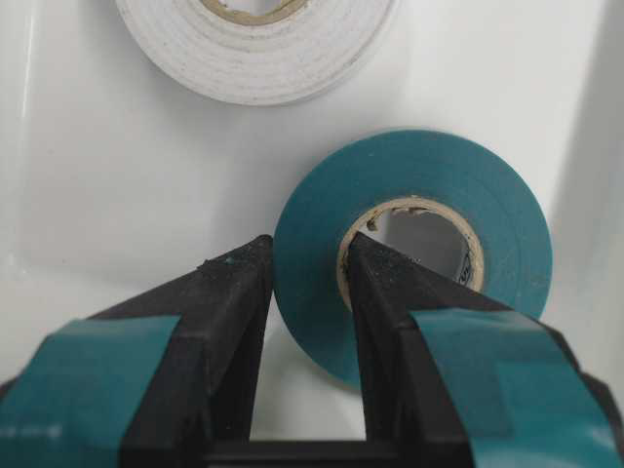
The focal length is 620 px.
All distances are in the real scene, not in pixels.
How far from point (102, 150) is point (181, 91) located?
30 mm

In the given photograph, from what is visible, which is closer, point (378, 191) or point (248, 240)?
point (378, 191)

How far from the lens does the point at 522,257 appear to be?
15.0 cm

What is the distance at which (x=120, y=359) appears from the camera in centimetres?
8.0

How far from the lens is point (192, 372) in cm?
8.3

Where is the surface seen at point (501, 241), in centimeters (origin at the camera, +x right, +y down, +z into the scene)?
(4.8, 0.3, 14.9)

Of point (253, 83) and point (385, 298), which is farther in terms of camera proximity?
point (253, 83)

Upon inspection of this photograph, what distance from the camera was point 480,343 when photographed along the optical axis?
0.274ft

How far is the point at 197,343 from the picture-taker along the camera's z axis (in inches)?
3.51

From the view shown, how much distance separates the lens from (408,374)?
3.25 inches

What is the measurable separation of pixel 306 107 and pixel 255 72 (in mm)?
25

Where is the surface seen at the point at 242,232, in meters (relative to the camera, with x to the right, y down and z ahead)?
(-0.018, 0.001, 0.187)

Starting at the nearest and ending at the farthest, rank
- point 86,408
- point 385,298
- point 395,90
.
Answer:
point 86,408 < point 385,298 < point 395,90

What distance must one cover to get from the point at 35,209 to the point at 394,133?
4.47 inches

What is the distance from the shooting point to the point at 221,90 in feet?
0.523

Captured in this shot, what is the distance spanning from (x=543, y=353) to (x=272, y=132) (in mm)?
118

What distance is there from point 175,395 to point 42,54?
143mm

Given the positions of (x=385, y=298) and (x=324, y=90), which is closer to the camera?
(x=385, y=298)

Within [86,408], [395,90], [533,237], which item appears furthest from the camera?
[395,90]

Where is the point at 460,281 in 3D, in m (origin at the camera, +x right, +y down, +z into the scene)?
(0.043, 0.014, 0.168)

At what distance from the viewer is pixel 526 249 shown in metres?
0.149

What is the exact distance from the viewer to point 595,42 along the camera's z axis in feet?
0.553
